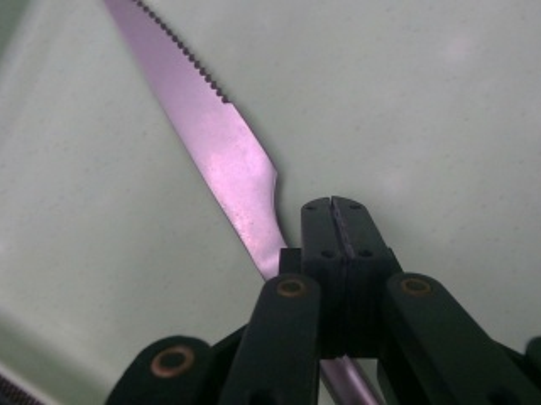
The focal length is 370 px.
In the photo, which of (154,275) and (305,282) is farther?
(154,275)

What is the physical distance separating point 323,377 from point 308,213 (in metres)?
0.040

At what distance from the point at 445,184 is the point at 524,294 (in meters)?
0.038

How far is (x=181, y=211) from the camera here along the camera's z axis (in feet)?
0.393

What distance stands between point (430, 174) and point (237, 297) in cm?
6.9

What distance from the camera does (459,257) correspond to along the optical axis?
3.97 inches

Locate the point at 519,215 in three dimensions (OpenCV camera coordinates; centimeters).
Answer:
(7.1, 0.4, 9.8)

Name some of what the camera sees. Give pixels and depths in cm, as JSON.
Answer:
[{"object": "tray", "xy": [491, 127], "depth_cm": 10.2}, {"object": "knife", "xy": [222, 144], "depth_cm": 10.9}]

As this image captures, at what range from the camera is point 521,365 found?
0.053 meters

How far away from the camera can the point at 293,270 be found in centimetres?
8.0

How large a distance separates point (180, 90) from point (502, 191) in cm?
10.4

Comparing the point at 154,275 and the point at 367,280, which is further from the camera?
the point at 154,275

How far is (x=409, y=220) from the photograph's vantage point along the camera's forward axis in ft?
0.343

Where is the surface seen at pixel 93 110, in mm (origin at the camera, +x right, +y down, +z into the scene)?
(-60, -31, 129)

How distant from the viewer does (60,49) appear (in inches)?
5.27

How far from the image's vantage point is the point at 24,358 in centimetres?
12.2

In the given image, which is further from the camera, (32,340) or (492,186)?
(32,340)

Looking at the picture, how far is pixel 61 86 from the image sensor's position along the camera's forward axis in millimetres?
133
